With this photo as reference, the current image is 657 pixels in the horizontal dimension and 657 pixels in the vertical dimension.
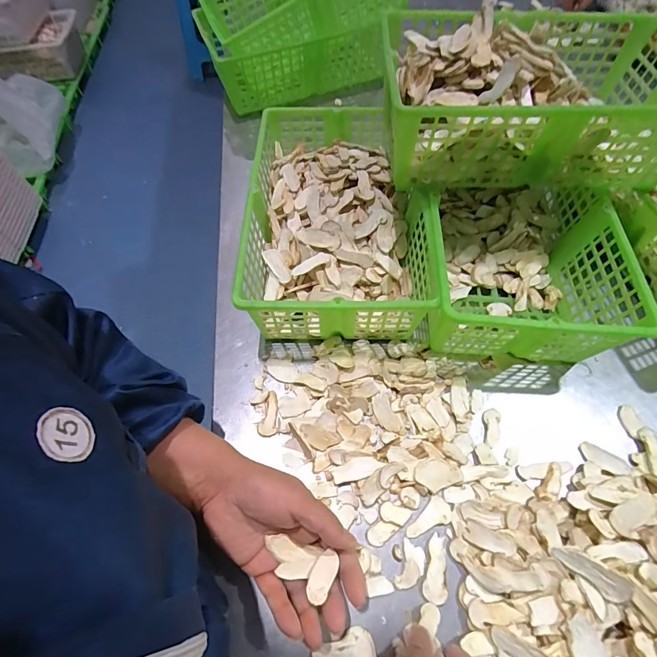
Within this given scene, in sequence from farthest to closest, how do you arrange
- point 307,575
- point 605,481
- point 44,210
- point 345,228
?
1. point 44,210
2. point 345,228
3. point 605,481
4. point 307,575

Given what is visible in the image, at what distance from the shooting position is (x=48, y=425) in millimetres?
190

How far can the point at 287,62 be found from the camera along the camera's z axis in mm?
655

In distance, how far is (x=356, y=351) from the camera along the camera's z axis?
1.469 feet

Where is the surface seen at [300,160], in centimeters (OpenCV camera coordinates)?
(-4.1, -24.2, 53.5)

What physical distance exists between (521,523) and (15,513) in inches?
15.07

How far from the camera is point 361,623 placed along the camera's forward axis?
1.080 feet

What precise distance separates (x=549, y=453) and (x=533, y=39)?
437mm

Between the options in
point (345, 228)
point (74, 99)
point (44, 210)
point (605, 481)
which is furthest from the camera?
point (74, 99)

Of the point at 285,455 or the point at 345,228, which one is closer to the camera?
the point at 285,455

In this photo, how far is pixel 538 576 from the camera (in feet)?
1.037

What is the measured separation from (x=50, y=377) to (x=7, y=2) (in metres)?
2.752

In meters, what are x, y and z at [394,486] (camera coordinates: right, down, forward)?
(0.068, 0.162, 0.380)

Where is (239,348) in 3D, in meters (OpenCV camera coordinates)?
(-0.112, 0.025, 0.465)

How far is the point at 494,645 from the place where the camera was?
30.8 cm

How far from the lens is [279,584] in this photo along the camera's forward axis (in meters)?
0.309

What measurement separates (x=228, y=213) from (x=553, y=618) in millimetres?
622

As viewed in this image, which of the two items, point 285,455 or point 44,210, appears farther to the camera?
point 44,210

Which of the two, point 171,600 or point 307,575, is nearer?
point 171,600

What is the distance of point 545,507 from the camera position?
347mm

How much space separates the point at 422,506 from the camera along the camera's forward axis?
1.217ft

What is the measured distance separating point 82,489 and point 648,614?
419mm

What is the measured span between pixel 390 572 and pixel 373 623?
42 millimetres
